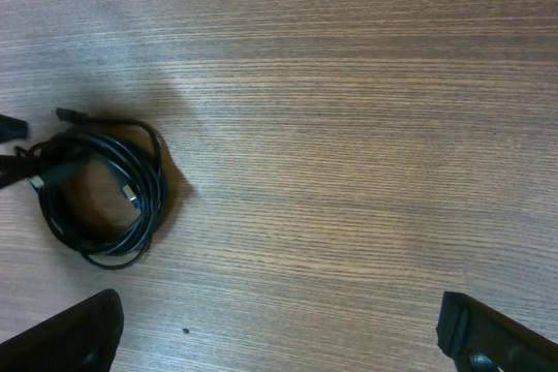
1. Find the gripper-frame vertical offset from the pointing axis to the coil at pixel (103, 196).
Down: 4.9 cm
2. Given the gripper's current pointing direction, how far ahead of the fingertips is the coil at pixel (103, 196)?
16.8 cm
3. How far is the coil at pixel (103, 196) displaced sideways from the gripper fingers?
Left: 14.8 cm
